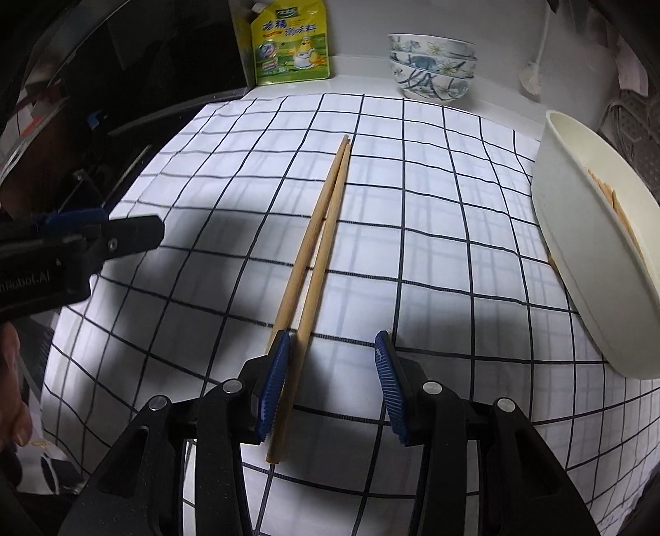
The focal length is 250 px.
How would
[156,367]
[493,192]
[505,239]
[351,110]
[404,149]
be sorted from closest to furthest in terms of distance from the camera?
1. [156,367]
2. [505,239]
3. [493,192]
4. [404,149]
5. [351,110]

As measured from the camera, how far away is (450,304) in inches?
5.26

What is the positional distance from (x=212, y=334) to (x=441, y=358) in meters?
0.127

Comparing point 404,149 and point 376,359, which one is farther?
point 404,149

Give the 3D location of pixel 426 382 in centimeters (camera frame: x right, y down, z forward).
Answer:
(3.2, 3.4, 7.7)

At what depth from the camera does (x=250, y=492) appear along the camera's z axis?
89 mm

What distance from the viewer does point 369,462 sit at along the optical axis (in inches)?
3.82

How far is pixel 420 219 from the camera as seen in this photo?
6.42 inches

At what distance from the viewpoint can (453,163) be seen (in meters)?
0.194

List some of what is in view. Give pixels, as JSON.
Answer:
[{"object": "cream basin", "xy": [586, 248]}]

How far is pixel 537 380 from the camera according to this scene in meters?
0.107

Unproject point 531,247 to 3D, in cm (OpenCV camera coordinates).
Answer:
(15.6, -2.6, 15.0)

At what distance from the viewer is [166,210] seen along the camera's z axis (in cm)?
18.1

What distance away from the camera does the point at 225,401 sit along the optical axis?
0.067 m

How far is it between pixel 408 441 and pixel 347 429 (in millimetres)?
51

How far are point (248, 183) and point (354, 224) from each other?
0.315ft

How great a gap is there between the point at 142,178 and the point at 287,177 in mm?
169

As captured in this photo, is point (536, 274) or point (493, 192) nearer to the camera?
point (536, 274)
